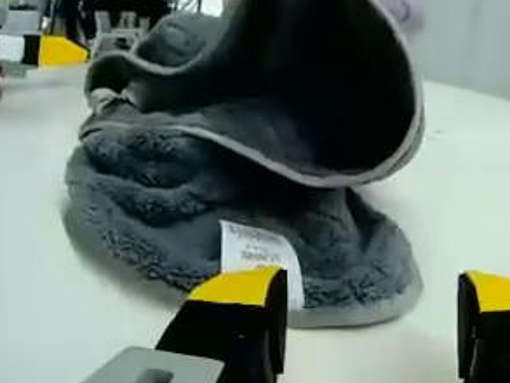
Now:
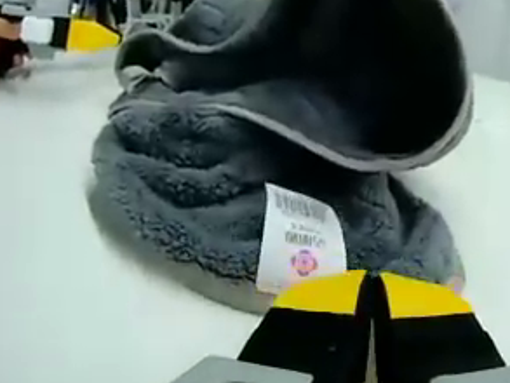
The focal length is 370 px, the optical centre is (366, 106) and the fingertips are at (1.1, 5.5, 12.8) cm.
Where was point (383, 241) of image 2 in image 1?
[340, 253]
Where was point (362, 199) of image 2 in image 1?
[320, 214]
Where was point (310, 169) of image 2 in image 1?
[269, 187]
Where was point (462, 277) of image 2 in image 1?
[419, 285]
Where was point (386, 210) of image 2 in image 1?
[343, 223]
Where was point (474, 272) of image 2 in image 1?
[432, 279]
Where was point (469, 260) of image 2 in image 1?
[426, 267]
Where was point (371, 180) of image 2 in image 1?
[329, 195]
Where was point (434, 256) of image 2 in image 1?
[393, 264]
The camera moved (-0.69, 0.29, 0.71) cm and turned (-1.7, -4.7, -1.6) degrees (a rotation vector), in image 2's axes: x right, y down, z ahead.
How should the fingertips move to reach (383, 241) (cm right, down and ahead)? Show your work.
Match in image 1: (340, 253)
Lens distortion: too large to triangulate
Depth by eye ~ 13.5 cm
Right of the camera ~ 0.7 cm
Down from the camera ~ 5.2 cm
Offset = (right, down, depth) - fingertips = (0.7, 5.2, 13.5) - (1.1, 5.5, 12.8) = (-0.4, -0.3, 0.7) cm
If I closed now, would that point be between the fingertips? maybe
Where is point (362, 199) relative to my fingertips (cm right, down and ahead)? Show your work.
Match in image 1: (320, 214)
Lens distortion: too large to triangulate
Depth by eye ~ 14.4 cm
Right of the camera = (x - centre x) * depth / focal length = (362 - 366) * 14.4 / 370 = -0.2 cm
Down from the camera = (y - centre y) * depth / focal length = (199 - 106) * 14.4 / 370 = 3.6 cm
Offset = (right, down, depth) - fingertips = (-0.2, 3.6, 14.4) - (1.1, 5.5, 12.8) = (-1.3, -1.9, 1.6) cm
If I closed now, would that point be between the fingertips? no
